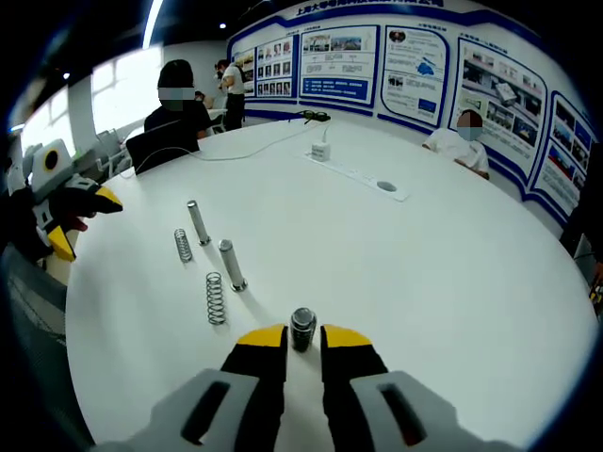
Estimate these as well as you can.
Give the 3D distance separating the surface at column 231, row 236 and the surface at column 198, row 317. (Unit: inches) Roughly is fine.

4 inches

Need the camera-distance difference: the surface at column 368, row 256 minus the surface at column 319, row 352. (Unit: inches) Roughly is fine.

3 inches

Can you tell how far the surface at column 355, row 250 is from the camera? (Unit: inches) Roughly is fine.

9 inches

